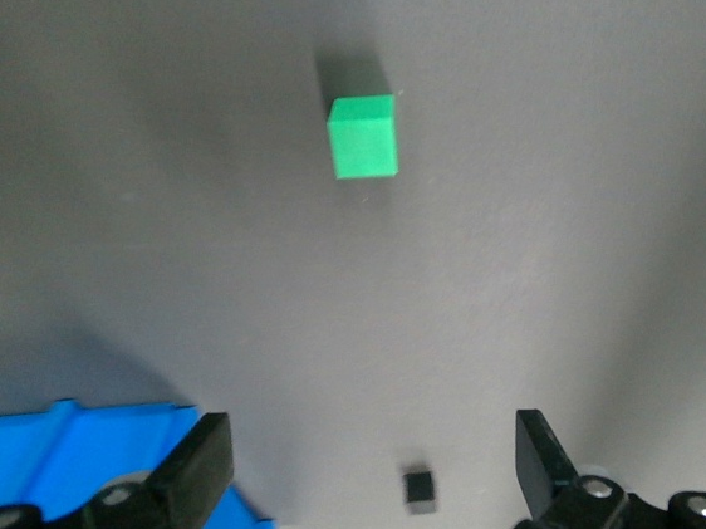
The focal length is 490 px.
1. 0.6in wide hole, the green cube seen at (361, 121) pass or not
Nope.
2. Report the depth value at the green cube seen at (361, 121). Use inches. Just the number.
10
